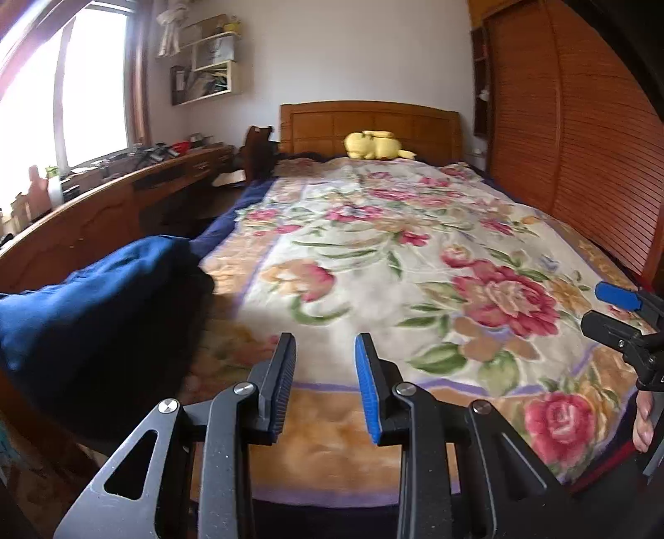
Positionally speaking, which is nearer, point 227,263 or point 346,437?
point 346,437

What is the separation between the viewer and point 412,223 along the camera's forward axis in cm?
66.4

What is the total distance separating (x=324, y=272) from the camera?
0.480 meters

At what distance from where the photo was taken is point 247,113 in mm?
1737

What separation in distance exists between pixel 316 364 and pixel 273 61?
2197 millimetres

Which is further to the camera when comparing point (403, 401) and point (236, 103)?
point (236, 103)

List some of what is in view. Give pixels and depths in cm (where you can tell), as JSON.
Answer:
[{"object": "floral blanket", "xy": [415, 256], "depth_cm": 51.8}, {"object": "long wooden desk", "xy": [103, 207]}, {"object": "yellow plush toy", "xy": [373, 145], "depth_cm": 153.5}, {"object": "folded dark blue garment", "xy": [103, 298]}, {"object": "wooden headboard", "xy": [369, 123], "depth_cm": 160.5}]

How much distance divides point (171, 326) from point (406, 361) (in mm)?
309

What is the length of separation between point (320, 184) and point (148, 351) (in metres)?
0.940

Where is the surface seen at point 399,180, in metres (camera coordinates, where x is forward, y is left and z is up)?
(1.059, -0.336, 0.445)

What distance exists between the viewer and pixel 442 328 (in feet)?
1.146

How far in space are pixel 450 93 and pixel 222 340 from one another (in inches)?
86.58

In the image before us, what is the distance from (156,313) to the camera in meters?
0.264

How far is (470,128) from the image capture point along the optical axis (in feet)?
5.137

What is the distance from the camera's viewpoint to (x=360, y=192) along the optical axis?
0.908 meters

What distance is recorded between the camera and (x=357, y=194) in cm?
89.0

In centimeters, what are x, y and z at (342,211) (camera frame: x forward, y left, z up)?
(74.7, -5.3, 20.2)

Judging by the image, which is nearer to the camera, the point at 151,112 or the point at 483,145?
the point at 151,112
